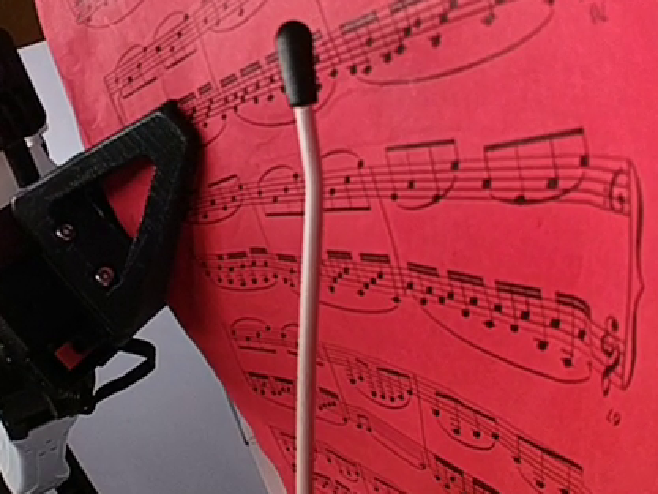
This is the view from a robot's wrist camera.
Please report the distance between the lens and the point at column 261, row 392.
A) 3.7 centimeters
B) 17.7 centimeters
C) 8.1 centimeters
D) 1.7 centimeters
B) 17.7 centimeters
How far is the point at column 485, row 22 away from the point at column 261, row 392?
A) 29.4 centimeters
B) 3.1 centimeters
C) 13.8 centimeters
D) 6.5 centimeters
C) 13.8 centimeters
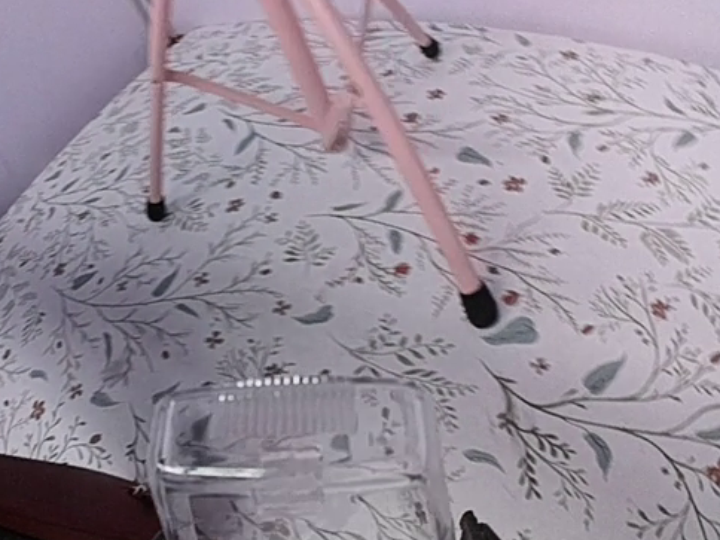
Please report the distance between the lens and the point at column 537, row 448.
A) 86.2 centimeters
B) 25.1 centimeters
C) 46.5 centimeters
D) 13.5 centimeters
B) 25.1 centimeters
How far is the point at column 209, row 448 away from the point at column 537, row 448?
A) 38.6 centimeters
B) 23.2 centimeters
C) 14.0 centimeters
B) 23.2 centimeters
